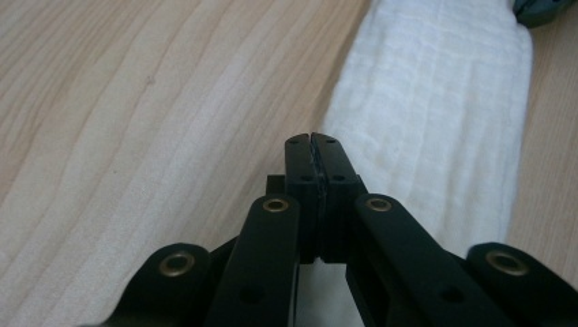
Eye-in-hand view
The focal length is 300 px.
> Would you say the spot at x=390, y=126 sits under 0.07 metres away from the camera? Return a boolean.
false
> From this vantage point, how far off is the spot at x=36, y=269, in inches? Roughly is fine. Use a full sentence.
From the viewpoint of this photo, the spot at x=36, y=269 is 4 inches away.
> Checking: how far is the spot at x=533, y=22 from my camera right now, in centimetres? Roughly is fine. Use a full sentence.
Relative to the camera, the spot at x=533, y=22 sits at a depth of 14 centimetres.
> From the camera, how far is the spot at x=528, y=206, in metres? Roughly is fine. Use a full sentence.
The camera is separated from the spot at x=528, y=206 by 0.12 metres.
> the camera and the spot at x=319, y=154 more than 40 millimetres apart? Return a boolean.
true
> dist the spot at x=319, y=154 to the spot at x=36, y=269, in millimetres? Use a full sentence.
Between the spot at x=319, y=154 and the spot at x=36, y=269, the distance is 104 millimetres.
